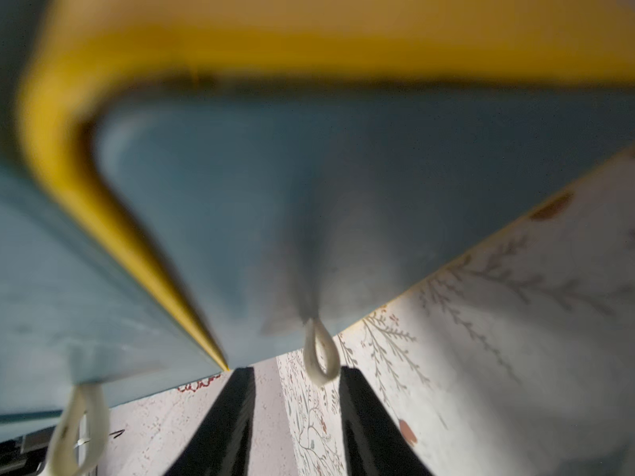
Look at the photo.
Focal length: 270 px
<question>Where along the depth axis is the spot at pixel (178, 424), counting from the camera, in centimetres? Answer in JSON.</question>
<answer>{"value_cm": 51.8}</answer>
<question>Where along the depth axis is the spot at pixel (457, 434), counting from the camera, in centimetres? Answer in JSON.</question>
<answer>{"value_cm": 9.9}</answer>
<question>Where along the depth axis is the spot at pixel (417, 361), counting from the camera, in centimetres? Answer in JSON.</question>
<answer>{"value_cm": 11.3}</answer>
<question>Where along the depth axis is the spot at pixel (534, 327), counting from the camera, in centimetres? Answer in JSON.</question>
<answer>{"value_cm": 6.9}</answer>
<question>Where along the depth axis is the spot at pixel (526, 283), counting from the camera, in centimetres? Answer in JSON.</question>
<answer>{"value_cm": 6.9}</answer>
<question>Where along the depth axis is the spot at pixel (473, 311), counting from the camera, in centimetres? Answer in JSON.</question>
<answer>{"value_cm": 8.4}</answer>
